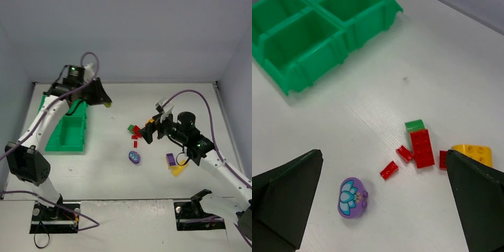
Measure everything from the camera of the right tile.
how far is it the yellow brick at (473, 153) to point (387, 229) 18.1 centimetres.
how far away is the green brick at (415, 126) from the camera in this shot 36.9 centimetres.
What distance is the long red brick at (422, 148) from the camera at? 34.7 centimetres.
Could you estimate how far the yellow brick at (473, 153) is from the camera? 31.2 centimetres.
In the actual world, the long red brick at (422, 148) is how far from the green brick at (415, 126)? 4.4 centimetres.
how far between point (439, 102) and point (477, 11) 30.5 centimetres.
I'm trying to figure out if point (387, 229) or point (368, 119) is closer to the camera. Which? Point (387, 229).
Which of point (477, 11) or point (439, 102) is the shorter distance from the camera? Point (439, 102).
